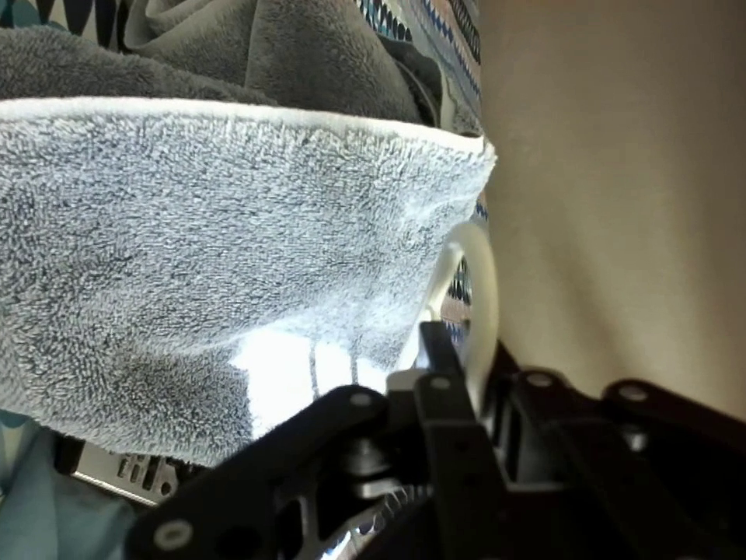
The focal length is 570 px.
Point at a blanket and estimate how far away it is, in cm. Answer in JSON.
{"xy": [126, 248], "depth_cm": 21.9}
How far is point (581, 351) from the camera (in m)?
1.499
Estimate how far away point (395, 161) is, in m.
0.241
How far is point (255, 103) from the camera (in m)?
0.294
